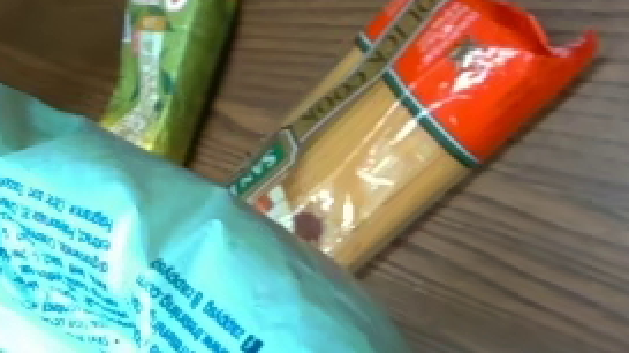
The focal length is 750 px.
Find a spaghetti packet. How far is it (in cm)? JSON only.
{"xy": [450, 70], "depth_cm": 29.5}
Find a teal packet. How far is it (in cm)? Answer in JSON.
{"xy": [88, 278], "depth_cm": 9.9}
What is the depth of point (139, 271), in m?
0.09
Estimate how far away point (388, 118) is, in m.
0.31
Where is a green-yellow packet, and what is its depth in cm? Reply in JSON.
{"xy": [180, 1], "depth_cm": 39.3}
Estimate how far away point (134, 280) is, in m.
0.09
